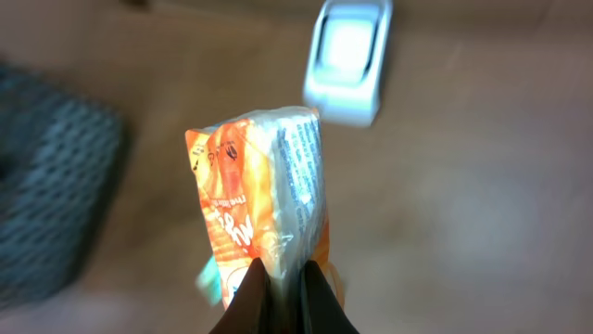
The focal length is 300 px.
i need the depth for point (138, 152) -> 22.2 in
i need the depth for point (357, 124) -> 16.1 in
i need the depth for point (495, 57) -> 14.2 in
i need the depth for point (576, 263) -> 11.3 in
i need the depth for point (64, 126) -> 17.3 in
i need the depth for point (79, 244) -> 20.5 in
